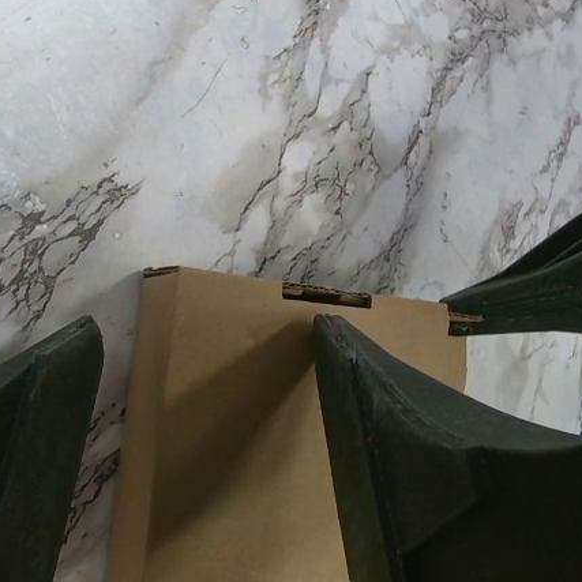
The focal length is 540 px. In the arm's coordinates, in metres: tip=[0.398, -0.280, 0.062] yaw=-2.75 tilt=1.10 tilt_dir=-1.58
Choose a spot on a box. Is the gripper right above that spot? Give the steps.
Box: at (225, 492)
Going straight down, the gripper lands at: (206, 328)
Offset right in the picture ≈ -0.001 m
Offset up in the picture ≈ -0.042 m
Picture right, in the arm's axes = (cos(yaw), sin(yaw)) = (cos(-2.75), sin(-2.75)) = (-0.924, -0.382)
Picture up, in the arm's axes = (-sin(yaw), cos(yaw)) = (0.382, -0.924)
Move = offset right × picture right + offset up × picture up = -0.001 × (-0.924, -0.382) + (-0.042) × (0.382, -0.924) = (-0.015, 0.039) m
Target = tip + move = (0.398, -0.280) + (-0.015, 0.039) = (0.383, -0.241) m
Length of the move = √((-0.015)² + 0.039²) = 0.042 m
Lined up (within 0.02 m)? 0.042 ≥ 0.02, so no
